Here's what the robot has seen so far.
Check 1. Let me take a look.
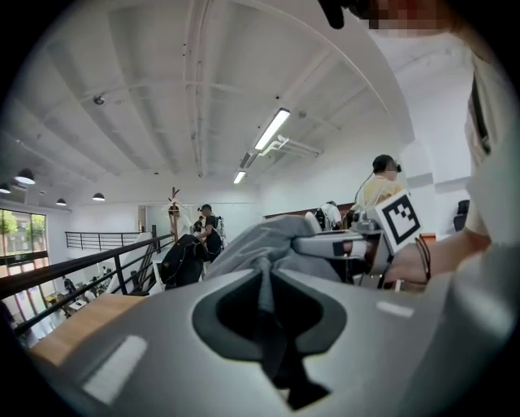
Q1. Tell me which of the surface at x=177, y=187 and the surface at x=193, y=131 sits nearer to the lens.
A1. surface at x=193, y=131

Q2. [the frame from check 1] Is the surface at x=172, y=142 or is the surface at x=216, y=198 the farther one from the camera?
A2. surface at x=216, y=198

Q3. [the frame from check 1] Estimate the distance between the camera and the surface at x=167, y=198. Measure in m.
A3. 4.46

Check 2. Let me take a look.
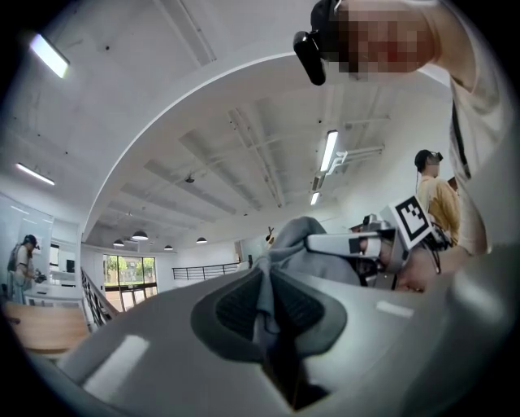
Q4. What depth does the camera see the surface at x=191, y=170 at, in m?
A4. 3.02

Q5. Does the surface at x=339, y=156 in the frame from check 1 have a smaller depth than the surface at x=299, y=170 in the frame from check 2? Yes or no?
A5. yes

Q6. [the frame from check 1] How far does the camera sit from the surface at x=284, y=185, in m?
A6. 4.37

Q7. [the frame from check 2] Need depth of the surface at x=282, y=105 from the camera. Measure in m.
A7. 1.78

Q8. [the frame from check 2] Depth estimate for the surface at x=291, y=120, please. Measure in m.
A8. 2.08

